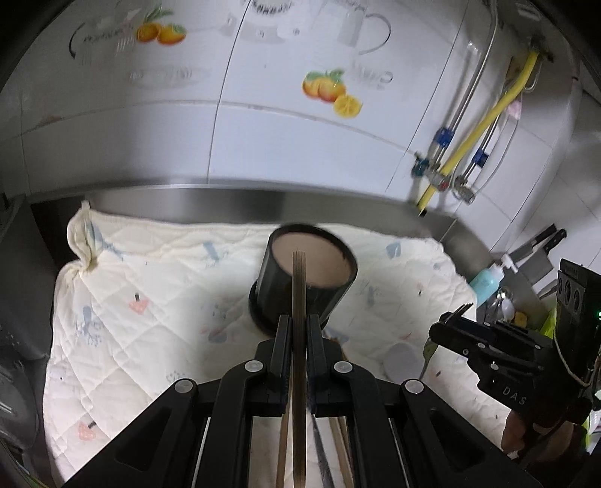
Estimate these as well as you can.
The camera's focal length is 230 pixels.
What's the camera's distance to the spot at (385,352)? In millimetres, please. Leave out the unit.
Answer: 314
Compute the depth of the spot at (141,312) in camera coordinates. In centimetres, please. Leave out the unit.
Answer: 24.0
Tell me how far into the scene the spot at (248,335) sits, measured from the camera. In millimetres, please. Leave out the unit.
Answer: 275
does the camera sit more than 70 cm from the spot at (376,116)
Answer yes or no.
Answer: No
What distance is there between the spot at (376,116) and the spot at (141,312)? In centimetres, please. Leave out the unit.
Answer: 44.2
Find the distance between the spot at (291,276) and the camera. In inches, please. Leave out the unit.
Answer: 8.6
